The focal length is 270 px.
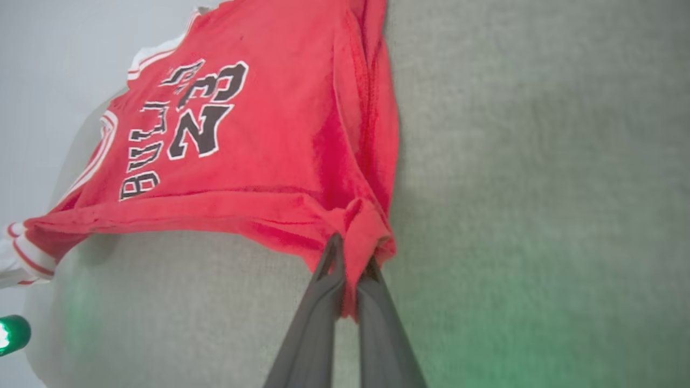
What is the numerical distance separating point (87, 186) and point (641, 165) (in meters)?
0.432

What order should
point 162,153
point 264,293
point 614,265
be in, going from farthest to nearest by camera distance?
point 162,153, point 264,293, point 614,265

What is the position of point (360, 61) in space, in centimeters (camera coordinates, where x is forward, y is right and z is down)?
(15.8, 1.1, -7.9)

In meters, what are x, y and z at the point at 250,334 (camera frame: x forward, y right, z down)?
(0.170, -0.060, 0.091)

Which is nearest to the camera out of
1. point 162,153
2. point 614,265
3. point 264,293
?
point 614,265

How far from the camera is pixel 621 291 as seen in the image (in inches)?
3.63

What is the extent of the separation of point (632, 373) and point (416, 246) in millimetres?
89

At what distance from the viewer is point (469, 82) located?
140 millimetres

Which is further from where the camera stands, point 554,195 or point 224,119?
point 224,119

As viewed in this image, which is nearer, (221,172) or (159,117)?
(221,172)

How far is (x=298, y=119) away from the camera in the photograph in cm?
16.7

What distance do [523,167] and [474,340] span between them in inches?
3.10

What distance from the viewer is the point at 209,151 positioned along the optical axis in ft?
0.668

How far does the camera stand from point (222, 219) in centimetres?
17.7

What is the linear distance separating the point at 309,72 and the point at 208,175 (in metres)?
0.106

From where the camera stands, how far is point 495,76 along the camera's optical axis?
0.134 m

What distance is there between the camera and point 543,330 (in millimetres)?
102

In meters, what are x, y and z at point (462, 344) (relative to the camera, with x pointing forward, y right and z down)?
(0.114, 0.052, 0.066)

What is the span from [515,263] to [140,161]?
31.0 cm

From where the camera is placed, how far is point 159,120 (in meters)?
0.263

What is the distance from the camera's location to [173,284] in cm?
21.6

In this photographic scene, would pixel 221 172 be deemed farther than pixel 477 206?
Yes

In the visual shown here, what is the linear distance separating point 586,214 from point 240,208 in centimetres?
17.6
